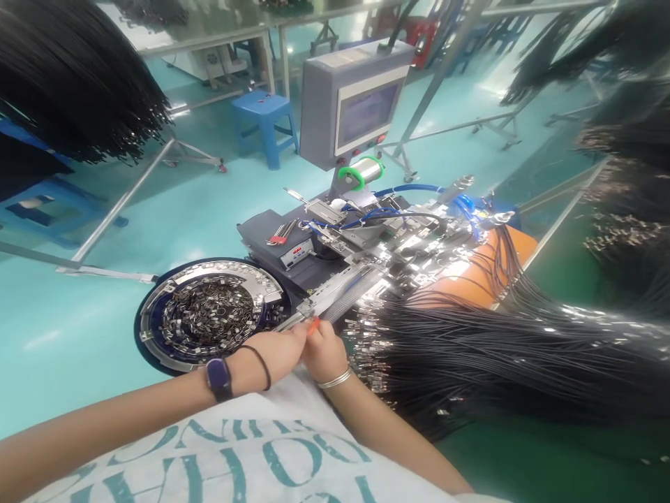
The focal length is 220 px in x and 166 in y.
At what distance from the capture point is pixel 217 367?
23.3 cm

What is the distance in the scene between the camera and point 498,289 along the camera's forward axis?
57.3cm

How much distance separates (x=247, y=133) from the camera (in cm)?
149.8

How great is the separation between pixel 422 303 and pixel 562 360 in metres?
0.25

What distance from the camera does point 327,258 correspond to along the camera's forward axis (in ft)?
2.24

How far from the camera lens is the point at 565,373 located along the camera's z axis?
0.42 meters

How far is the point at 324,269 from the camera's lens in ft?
2.21

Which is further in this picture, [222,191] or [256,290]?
[222,191]

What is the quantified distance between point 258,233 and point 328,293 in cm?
28.8

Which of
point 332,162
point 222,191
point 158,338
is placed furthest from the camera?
point 222,191

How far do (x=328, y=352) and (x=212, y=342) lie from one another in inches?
11.13

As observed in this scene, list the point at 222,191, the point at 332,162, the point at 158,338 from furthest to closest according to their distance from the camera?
the point at 222,191 > the point at 332,162 > the point at 158,338

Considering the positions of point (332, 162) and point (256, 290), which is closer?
point (256, 290)

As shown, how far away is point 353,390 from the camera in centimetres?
32.5

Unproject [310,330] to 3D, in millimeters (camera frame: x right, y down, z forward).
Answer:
(-40, 164, 341)

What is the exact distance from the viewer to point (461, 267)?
0.58 metres

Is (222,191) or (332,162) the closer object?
(332,162)

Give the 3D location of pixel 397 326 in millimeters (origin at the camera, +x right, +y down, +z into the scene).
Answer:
(127, 206, 472)

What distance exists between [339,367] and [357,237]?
0.36 meters

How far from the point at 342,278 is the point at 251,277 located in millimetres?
205

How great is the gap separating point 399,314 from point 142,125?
1.44m

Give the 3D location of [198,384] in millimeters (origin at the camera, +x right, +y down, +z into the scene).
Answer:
(-140, 180, 212)

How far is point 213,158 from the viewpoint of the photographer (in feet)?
4.97
